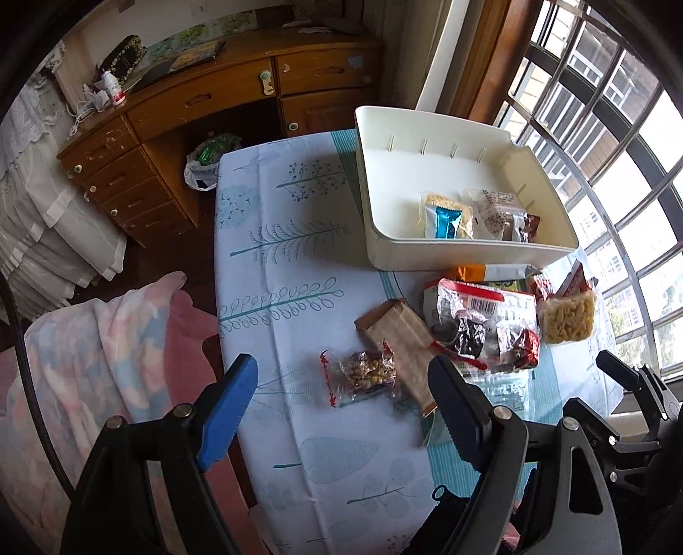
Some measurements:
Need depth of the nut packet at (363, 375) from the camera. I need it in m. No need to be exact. 0.25m
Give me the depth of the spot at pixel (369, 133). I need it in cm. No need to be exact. 37cm
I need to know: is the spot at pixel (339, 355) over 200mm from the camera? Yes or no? yes
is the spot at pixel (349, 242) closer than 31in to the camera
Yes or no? yes
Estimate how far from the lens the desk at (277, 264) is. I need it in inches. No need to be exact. 13in
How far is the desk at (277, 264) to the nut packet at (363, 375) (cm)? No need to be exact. 17cm
